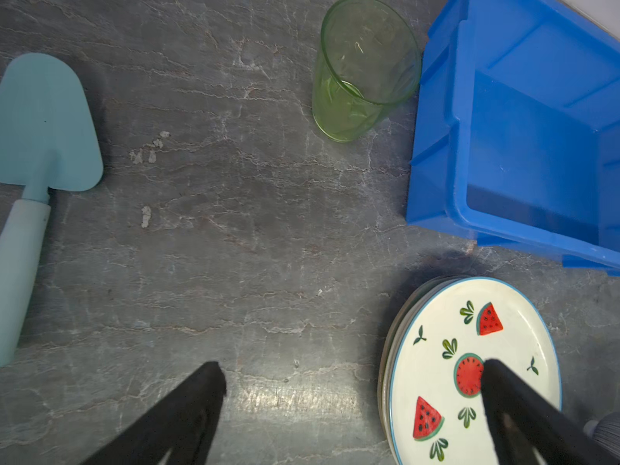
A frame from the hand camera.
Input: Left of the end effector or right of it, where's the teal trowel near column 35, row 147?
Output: left
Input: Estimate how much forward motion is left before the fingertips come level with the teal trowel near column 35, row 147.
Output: 13.8 cm
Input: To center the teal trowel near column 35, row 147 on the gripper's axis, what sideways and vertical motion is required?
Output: left: 22.5 cm, up: 5.1 cm
